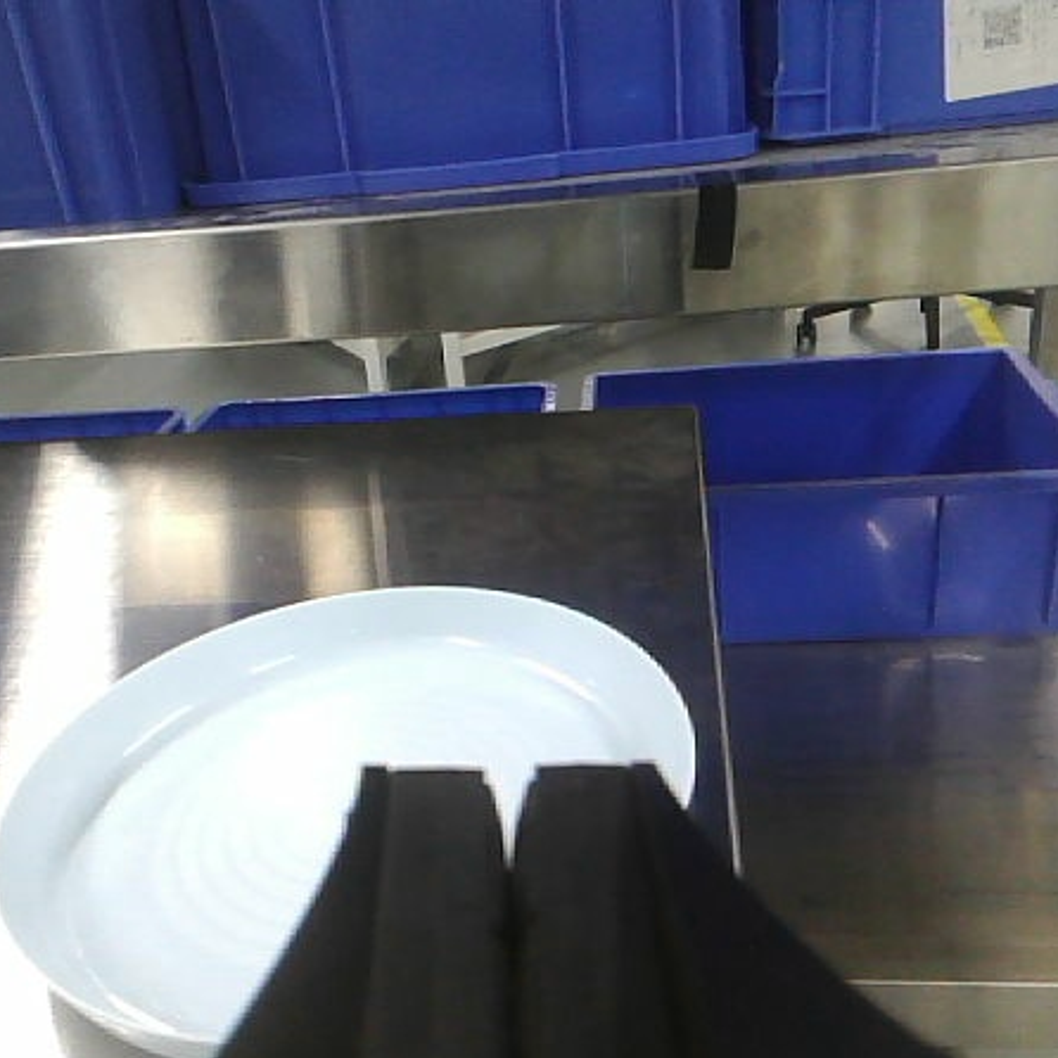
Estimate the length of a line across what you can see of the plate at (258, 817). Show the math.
Actual span ≈ 18.0 cm
Edge pixels: (21, 946), (608, 629)
Apparent span = sqrt((608 - 21)^2 + (946 - 629)^2) = 667 px
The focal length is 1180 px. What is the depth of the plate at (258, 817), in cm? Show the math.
Depth = focal length * actual span / apparent span = 1180 * 18.0 / 667 = 31.8 cm
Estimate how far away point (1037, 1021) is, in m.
0.762
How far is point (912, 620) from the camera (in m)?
1.145
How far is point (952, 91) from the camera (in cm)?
72.4
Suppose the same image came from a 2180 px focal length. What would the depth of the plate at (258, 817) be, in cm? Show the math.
Depth = focal length * actual span / apparent span = 2180 * 18.0 / 667 = 58.8 cm
